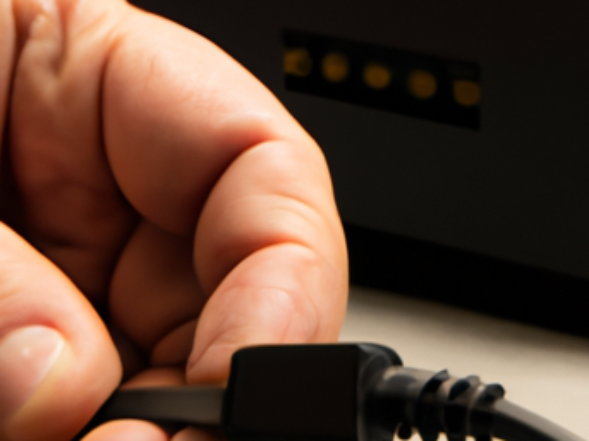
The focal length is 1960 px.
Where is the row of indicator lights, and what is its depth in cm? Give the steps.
Location: (378, 76)
Edge pixels: (284, 59), (481, 95)
Size in pixels = √((481 - 284)² + (95 - 59)²) = 200 px
Real size ≈ 3.8 cm
Depth = focal length × real size / size in pixels = 1960 × 3.8 / 200 = 37.2 cm
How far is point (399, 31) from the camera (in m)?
0.367
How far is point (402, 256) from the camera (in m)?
0.392
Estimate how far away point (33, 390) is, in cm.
27.7
